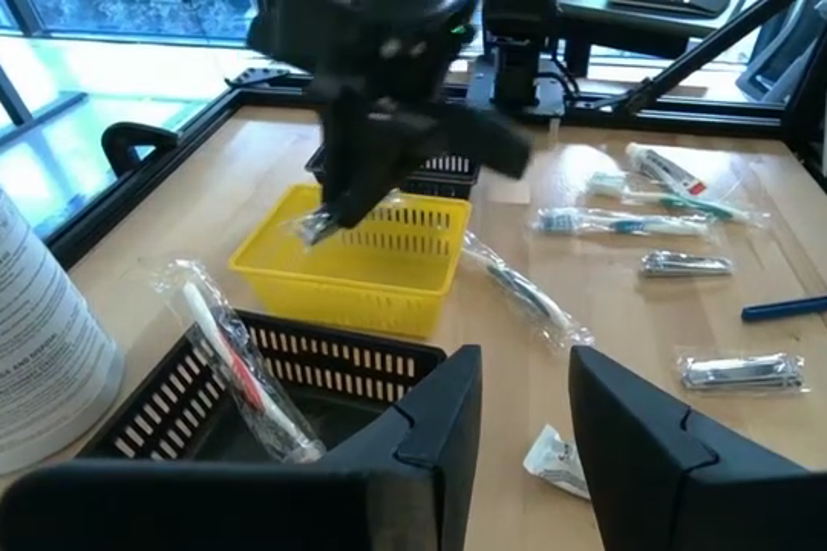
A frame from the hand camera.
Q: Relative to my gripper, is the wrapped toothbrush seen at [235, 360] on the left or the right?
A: left
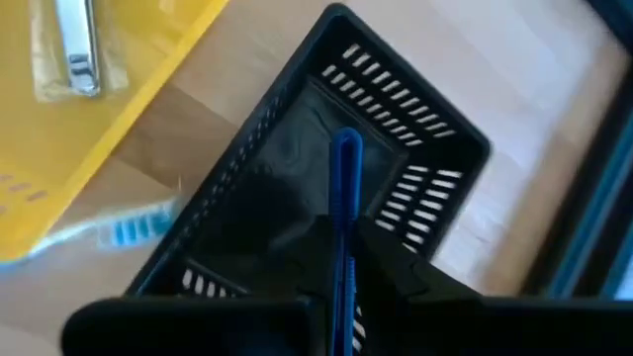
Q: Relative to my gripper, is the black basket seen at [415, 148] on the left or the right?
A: right
